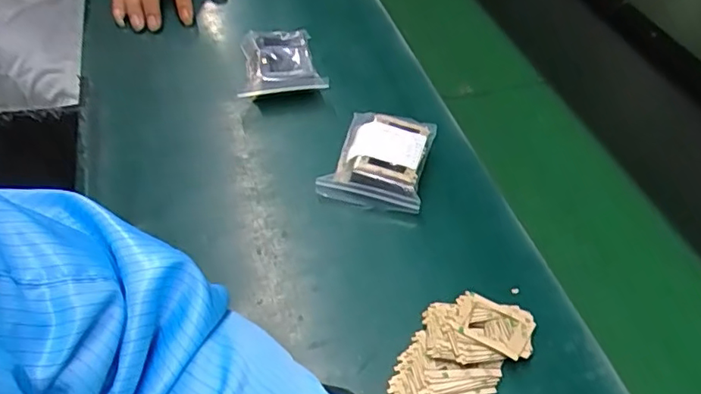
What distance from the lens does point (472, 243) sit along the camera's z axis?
1.510ft

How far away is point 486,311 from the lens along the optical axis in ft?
1.347

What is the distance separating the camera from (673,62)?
0.669 metres

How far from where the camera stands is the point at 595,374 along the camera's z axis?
0.381 metres

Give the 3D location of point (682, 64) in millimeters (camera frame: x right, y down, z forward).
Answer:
(394, -157, 665)

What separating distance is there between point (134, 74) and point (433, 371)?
0.483m

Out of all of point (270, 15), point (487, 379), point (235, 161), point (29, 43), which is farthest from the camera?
point (29, 43)

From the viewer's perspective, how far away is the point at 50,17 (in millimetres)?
1078

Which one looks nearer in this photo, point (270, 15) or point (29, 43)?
point (270, 15)

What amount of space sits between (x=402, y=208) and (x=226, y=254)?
150 millimetres

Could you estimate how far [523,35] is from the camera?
4.560 feet

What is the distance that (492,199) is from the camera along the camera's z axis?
0.509 meters

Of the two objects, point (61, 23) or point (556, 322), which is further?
point (61, 23)

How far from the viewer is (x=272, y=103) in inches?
23.54

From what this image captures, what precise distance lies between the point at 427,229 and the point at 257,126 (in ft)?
0.691

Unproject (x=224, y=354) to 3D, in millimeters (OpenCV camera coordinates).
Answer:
(-64, 80, 293)

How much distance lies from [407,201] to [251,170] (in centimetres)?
15.0

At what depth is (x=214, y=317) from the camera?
0.307 metres

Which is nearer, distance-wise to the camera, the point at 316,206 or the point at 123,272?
the point at 123,272

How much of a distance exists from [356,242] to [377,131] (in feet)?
0.356

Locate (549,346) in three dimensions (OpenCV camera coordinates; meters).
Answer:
(0.142, 0.107, 0.397)

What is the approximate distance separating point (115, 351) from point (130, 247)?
0.054m

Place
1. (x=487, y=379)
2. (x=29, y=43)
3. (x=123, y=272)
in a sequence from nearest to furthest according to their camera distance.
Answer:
1. (x=123, y=272)
2. (x=487, y=379)
3. (x=29, y=43)
